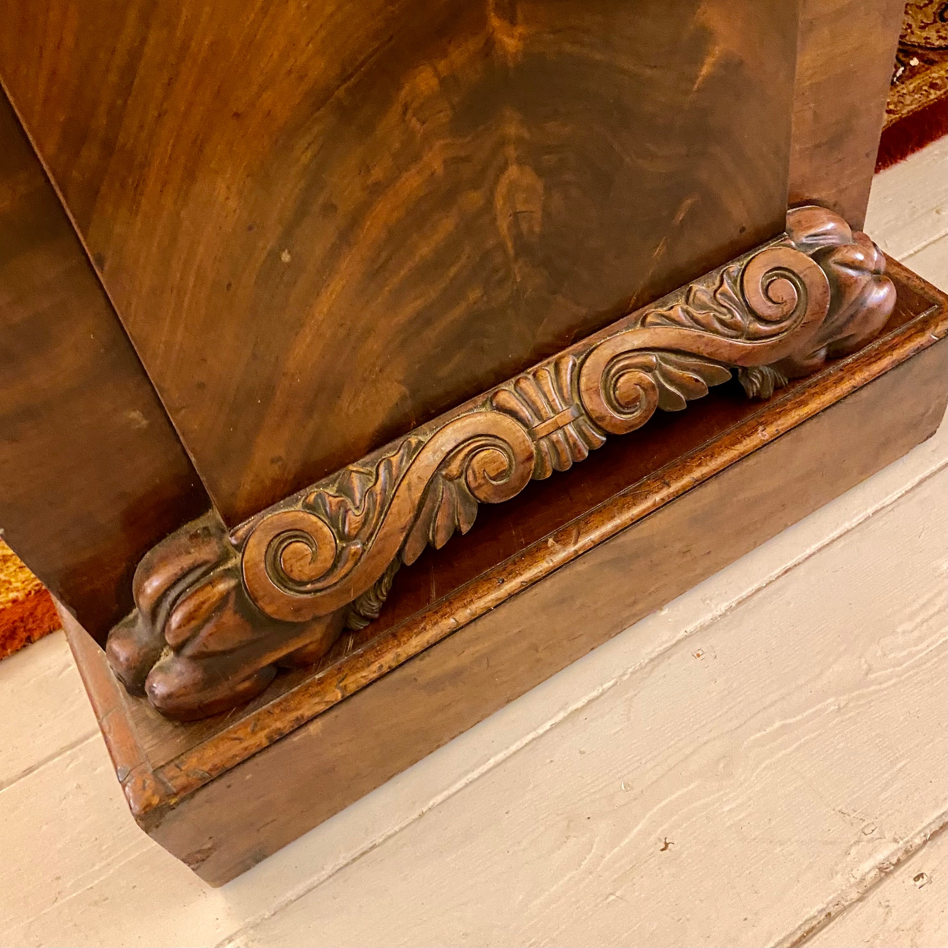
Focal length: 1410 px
Q: Which is farther out, the spiral scroll volute at x=783, y=298 or the surface at x=214, y=93?
A: spiral scroll volute at x=783, y=298
Q: How far do you reckon the spiral scroll volute at x=783, y=298 is from the carved scroll foot at x=471, y=464? Give it in m. Number only.
A: 0.197
Q: Give an estimate of the distance between the surface at x=214, y=93 and the surface at x=282, y=554. Give it in m. Number only.
A: 0.232
Q: nearer the camera? the surface at x=213, y=62 or the surface at x=282, y=554
A: surface at x=213, y=62
Q: For this image, determine the depth of the carved scroll foot. Give it in m. Number only.
A: 0.747
Q: depth from camera for the surface at x=11, y=426
Give it in m. Number only.
A: 0.649
